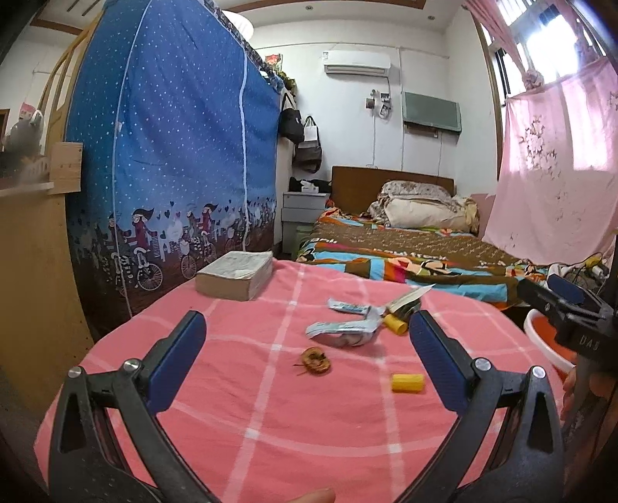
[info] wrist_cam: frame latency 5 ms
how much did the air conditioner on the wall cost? can't tell from a photo
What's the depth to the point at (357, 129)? 2.414 m
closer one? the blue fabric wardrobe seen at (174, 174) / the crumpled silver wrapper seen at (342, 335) the crumpled silver wrapper
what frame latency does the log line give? 5 ms
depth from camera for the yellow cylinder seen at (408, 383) 0.167 m
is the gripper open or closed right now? it's open
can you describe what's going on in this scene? it's a bedroom seen from behind a gripper, with a pink checked cloth in front holding a thick book-like block, some crumpled silvery pieces, two small yellow cylinders and a small brownish round thing. behind it there's a bed with a colourful cover, a blue cover with cyclists printed on it to the left, and a pink curtain over a bright window on the right. an air conditioner is mounted high on the back wall.
